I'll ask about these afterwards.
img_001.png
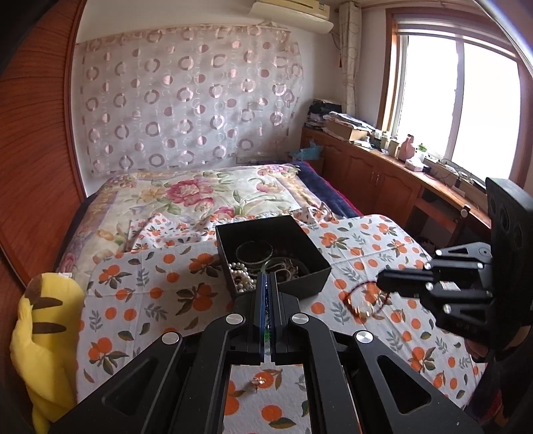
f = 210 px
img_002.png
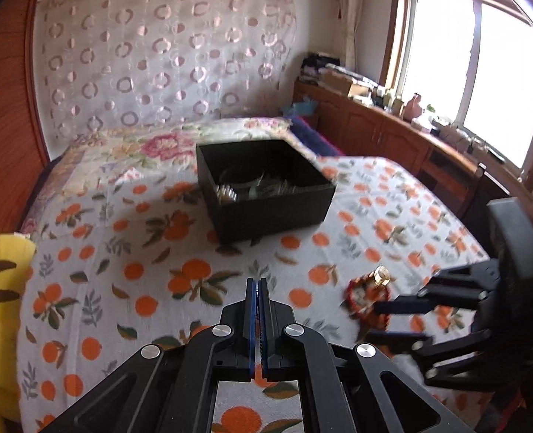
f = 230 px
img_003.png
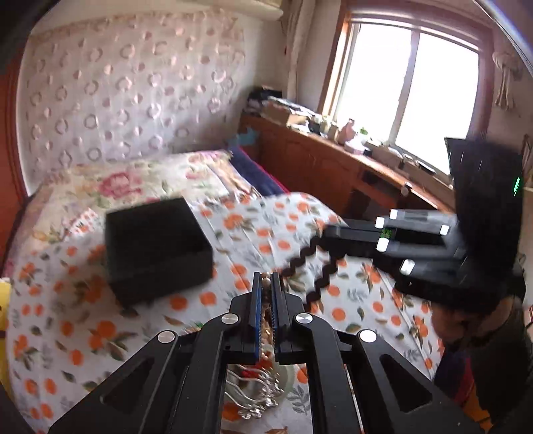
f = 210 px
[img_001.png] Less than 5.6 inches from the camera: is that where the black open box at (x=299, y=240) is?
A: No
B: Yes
A
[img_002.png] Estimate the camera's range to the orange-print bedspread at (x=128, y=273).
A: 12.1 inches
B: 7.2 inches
B
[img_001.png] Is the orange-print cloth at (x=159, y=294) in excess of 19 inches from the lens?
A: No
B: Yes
A
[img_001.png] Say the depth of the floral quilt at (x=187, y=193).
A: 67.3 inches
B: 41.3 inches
B
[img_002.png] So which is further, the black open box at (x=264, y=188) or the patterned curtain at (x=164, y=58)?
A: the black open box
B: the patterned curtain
B
